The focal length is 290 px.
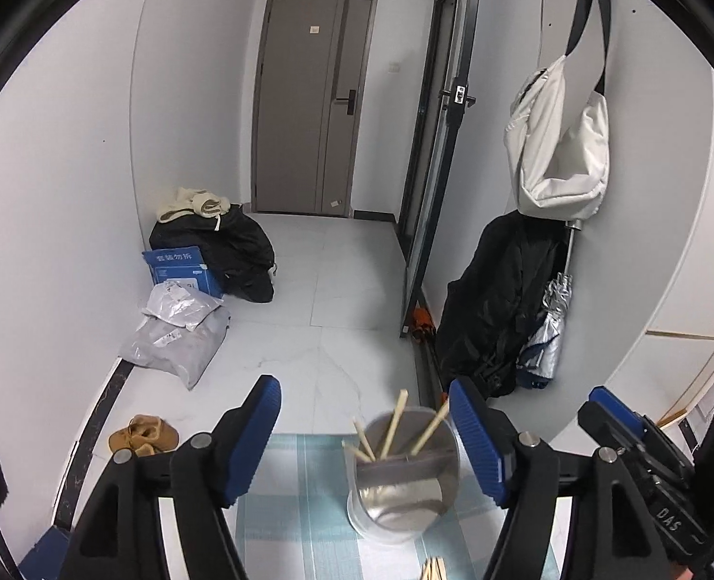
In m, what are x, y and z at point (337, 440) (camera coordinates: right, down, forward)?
(-0.031, 0.230, 0.409)

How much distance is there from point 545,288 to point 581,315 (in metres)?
0.090

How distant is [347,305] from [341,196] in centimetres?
131.7

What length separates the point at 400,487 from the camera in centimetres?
27.3

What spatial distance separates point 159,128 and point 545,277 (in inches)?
58.33

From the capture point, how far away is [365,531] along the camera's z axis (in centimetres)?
26.7

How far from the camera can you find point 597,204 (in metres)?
0.342

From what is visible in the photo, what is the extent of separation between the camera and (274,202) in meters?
2.420

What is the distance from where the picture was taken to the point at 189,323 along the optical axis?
97.9cm

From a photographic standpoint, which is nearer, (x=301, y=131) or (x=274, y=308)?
(x=274, y=308)

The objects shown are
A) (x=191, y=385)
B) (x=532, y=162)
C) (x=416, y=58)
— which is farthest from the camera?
(x=416, y=58)

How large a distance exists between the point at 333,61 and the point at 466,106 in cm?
161.7

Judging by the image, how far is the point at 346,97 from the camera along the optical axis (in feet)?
6.336

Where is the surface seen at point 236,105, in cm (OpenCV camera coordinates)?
(-90.5, -139.7, 176.5)

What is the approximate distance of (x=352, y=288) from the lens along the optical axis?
155.4cm

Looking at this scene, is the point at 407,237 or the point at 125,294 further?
the point at 407,237

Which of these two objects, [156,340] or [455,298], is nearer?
[455,298]

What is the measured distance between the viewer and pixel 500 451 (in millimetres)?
64

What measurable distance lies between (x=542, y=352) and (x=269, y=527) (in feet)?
1.710

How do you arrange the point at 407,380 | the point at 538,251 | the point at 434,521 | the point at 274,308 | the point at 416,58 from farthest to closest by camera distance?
the point at 416,58
the point at 274,308
the point at 407,380
the point at 538,251
the point at 434,521

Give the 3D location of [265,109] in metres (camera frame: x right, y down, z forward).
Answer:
(-0.732, -1.457, 1.957)

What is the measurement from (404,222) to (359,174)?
1.832ft

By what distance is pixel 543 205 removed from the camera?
1.221 ft
